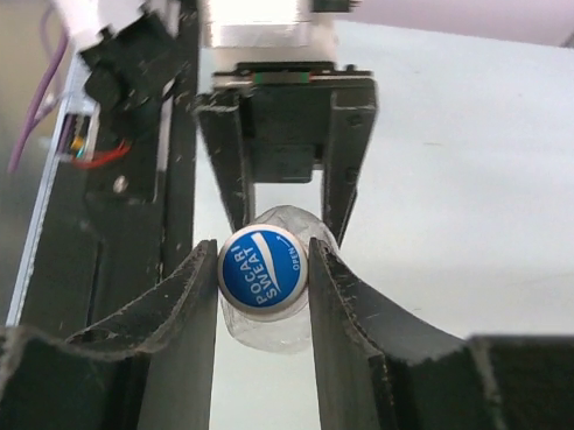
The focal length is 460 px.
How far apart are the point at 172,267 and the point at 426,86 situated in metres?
0.452

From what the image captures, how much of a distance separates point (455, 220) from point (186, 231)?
0.317m

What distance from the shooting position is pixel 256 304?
0.136 metres

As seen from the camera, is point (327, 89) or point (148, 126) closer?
point (327, 89)

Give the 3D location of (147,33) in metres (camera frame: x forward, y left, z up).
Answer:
(0.409, 0.129, 0.168)

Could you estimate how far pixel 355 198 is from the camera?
0.826 ft

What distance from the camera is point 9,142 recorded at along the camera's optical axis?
0.482 m

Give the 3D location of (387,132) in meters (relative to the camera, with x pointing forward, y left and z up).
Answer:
(0.606, -0.133, 0.110)

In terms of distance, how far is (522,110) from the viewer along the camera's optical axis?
68.5cm

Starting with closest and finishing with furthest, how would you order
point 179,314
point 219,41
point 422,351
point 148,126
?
point 422,351, point 179,314, point 219,41, point 148,126

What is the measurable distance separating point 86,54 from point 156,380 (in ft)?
1.334

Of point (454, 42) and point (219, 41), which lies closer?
point (219, 41)

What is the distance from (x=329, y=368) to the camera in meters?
0.104

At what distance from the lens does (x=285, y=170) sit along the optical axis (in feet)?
0.930

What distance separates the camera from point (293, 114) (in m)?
0.235

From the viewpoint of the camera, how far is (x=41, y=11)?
592 mm

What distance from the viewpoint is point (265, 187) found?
20.86 inches

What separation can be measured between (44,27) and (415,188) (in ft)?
1.726

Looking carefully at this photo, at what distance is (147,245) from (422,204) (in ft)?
1.061

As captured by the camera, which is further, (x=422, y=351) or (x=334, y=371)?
(x=334, y=371)

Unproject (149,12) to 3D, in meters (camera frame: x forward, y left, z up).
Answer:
(0.412, 0.128, 0.189)

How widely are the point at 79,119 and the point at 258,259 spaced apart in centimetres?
46.2

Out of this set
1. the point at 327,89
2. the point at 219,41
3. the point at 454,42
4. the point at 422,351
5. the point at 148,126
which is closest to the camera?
the point at 422,351
